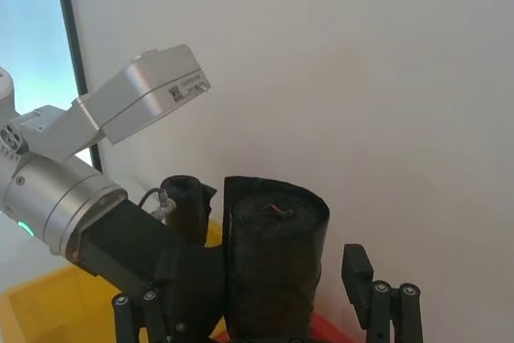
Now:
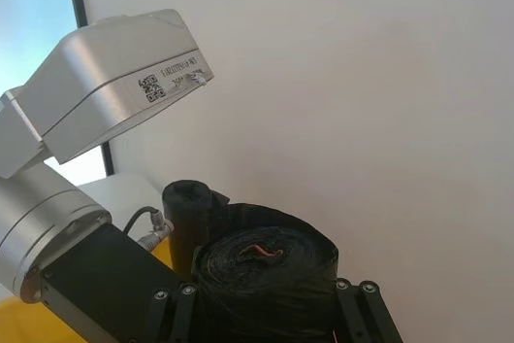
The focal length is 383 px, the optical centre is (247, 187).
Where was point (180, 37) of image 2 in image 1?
[190, 62]
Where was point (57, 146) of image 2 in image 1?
[111, 132]
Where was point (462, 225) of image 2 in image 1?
[399, 196]
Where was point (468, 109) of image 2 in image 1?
[397, 106]
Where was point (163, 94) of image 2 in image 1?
[182, 97]
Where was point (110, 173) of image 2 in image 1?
hidden
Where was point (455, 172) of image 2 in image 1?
[391, 155]
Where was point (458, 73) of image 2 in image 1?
[388, 80]
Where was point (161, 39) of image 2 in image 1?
[179, 63]
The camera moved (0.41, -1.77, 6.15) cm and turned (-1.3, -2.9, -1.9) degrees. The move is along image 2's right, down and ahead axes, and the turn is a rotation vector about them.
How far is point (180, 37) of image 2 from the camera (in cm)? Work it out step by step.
Same point in image 1: (190, 62)
Lens distortion: small
With the camera's turn undone = (190, 62) rotated by (1.3, 2.9, 1.9) degrees = (214, 52)
Parallax in x = 214 − 180 = 34 px
Pixels from centre = 214 − 247 = -33 px
Depth = (focal length × move right − pixels from centre × move ahead) ÷ parallax = (383 × 0.41 − (-33) × 6.15) ÷ 34 = (157.03 − (-202.95)) ÷ 34 = 359.98 ÷ 34 = 10.6 cm
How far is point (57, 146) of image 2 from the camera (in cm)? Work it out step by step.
Same point in image 1: (111, 132)
Lens distortion: small
With the camera's turn undone = (111, 132) rotated by (1.3, 2.9, 1.9) degrees = (134, 120)
Parallax in x = 134 − 57 = 77 px
Pixels from centre = 134 − 247 = -113 px
Depth = (focal length × move right − pixels from centre × move ahead) ÷ parallax = (383 × 0.41 − (-113) × 6.15) ÷ 77 = (157.03 − (-694.95)) ÷ 77 = 851.98 ÷ 77 = 11.1 cm
